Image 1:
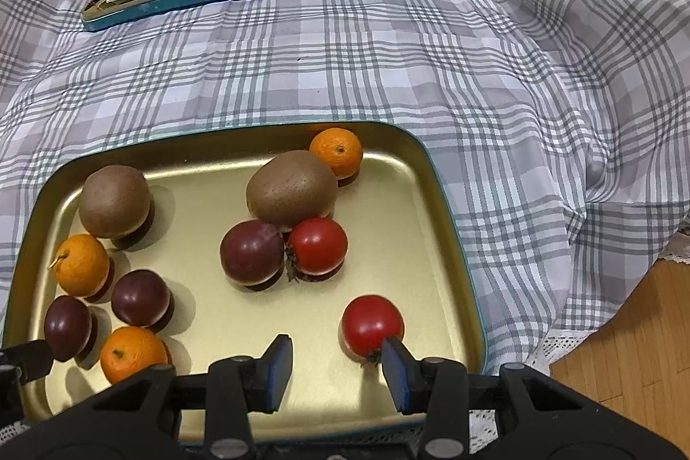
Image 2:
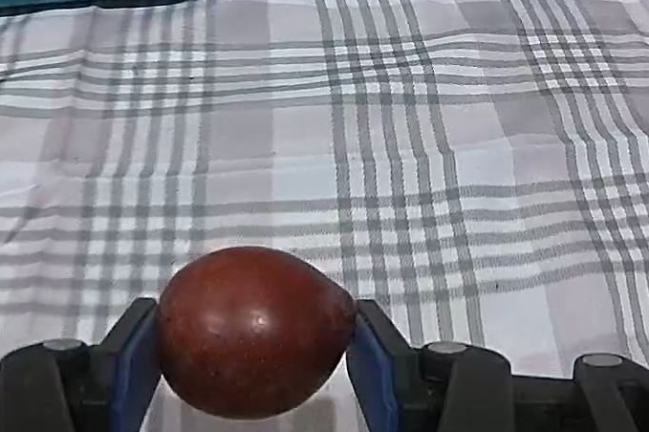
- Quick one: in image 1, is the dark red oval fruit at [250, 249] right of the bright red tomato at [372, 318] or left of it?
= left
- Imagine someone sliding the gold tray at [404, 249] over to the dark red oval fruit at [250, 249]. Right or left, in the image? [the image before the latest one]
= left
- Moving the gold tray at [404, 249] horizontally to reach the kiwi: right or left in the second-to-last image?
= left
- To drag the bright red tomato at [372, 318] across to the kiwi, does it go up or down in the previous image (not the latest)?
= up
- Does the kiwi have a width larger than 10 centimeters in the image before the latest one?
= No
